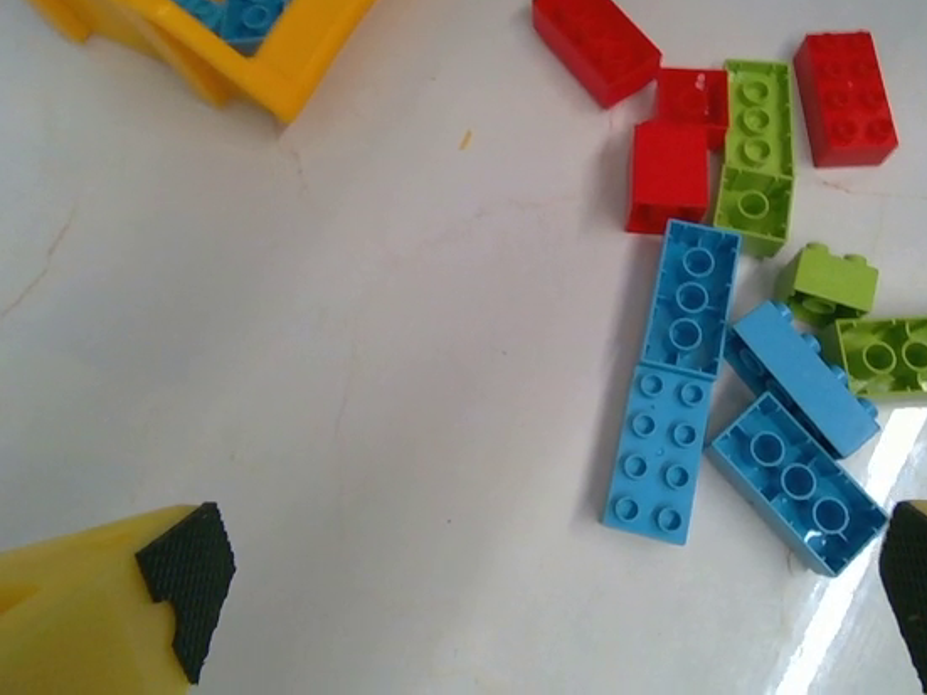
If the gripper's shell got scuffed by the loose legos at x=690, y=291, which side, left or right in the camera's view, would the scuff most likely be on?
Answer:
Right
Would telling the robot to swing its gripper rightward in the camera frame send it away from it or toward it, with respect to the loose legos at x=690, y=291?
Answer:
Toward it
